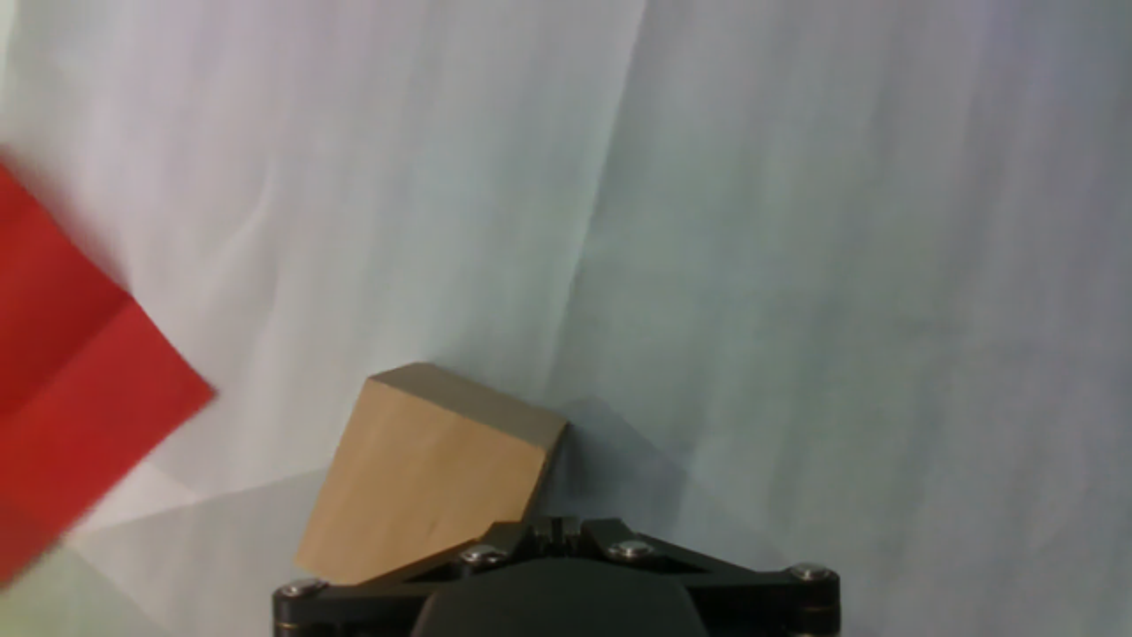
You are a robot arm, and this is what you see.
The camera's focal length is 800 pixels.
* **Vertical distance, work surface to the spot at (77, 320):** 0 centimeters
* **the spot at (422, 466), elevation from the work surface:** 7 centimeters
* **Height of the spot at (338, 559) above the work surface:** 8 centimeters
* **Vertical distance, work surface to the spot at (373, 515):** 7 centimeters
